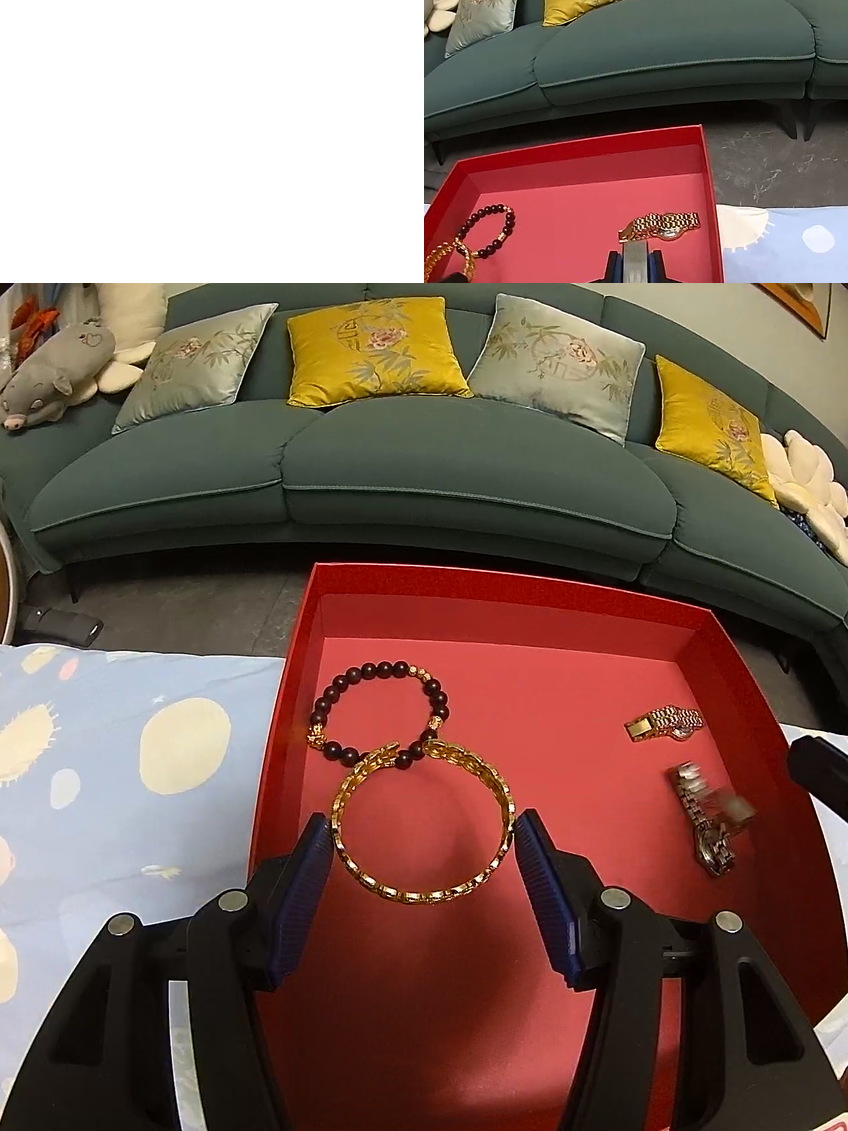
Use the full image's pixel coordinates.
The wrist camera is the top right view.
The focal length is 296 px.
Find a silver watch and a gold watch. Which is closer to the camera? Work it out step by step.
Silver watch: at (635, 274), depth ≈ 10.3 cm
Gold watch: at (663, 226), depth ≈ 20.8 cm
Compare the depths: 10.3 < 20.8
Closer to the camera: silver watch
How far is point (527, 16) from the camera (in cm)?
102.0
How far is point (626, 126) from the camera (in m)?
1.008
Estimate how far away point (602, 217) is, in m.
0.235
